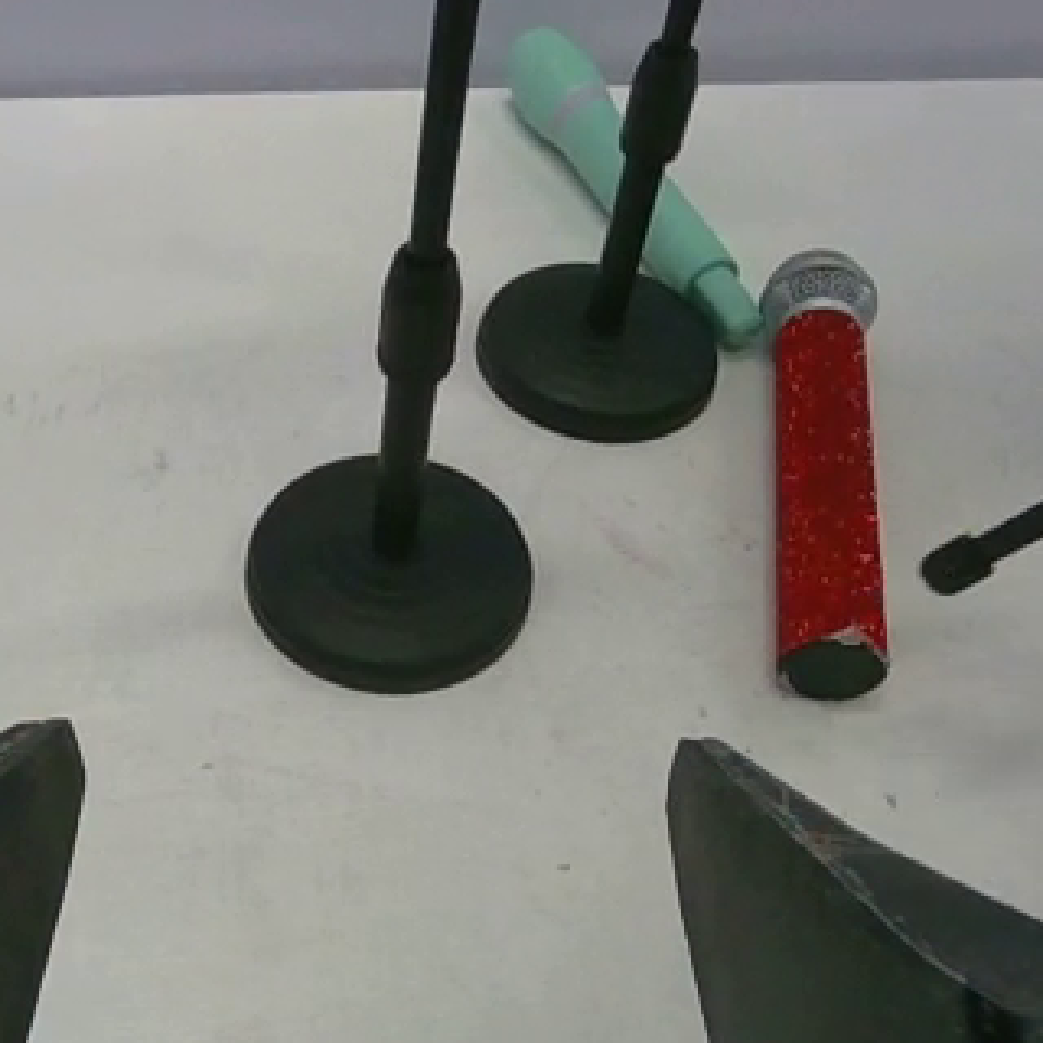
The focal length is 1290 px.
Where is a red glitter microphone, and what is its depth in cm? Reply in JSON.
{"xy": [819, 301], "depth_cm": 56.1}
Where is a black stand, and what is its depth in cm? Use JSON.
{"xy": [392, 565], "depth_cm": 47.9}
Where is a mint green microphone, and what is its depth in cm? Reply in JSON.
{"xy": [558, 89], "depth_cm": 66.9}
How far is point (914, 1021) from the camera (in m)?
0.077
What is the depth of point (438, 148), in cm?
34.9
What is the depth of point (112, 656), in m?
0.464
